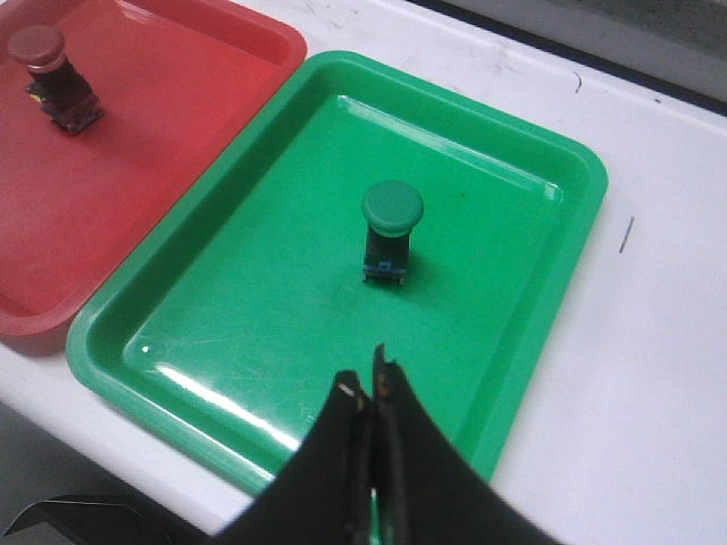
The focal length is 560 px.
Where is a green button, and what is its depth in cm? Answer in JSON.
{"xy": [392, 204], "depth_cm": 33.9}
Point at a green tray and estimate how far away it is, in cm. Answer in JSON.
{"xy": [218, 335], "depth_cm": 37.1}
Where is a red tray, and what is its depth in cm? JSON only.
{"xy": [180, 73], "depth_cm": 49.1}
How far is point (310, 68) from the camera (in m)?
0.463
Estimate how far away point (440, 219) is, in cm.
42.6
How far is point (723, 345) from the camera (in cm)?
38.5
